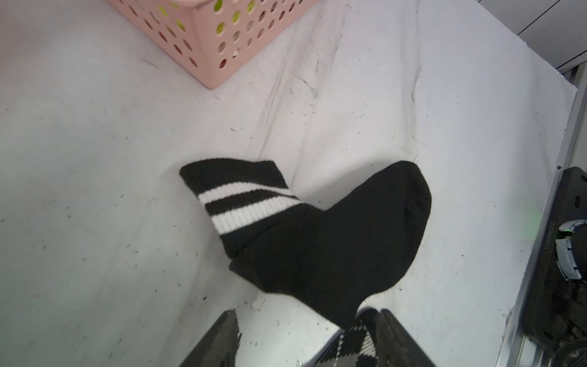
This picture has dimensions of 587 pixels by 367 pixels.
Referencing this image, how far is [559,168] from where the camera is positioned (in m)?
0.264

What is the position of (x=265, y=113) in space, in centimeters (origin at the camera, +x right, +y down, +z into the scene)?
(-2.3, -5.6, 20.5)

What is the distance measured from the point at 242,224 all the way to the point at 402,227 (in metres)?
0.125

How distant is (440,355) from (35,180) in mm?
313

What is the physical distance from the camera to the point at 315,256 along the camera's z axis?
150mm

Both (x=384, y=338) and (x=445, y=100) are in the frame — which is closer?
(x=384, y=338)

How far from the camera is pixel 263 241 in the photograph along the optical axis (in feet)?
0.431

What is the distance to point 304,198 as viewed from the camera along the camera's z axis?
19.1 cm

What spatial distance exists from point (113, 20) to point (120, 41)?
20 millimetres

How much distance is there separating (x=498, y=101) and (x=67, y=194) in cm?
42.0

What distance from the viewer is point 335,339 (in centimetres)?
16.7

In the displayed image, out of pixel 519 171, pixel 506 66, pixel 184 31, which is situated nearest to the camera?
pixel 184 31

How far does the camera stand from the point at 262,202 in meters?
0.138

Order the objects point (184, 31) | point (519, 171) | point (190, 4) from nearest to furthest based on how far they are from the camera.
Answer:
point (190, 4), point (184, 31), point (519, 171)

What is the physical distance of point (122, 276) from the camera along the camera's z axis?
5.99 inches

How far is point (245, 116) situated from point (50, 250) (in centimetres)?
15.3

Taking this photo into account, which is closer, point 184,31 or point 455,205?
point 184,31

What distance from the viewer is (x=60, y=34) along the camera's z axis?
0.612 ft

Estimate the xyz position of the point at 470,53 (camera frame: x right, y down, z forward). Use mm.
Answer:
(217, -150, 285)

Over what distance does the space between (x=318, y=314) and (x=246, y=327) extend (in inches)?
1.95

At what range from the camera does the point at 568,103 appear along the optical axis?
301mm

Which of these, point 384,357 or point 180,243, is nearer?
point 384,357

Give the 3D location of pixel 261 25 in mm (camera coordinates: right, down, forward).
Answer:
(-25, -116, 186)
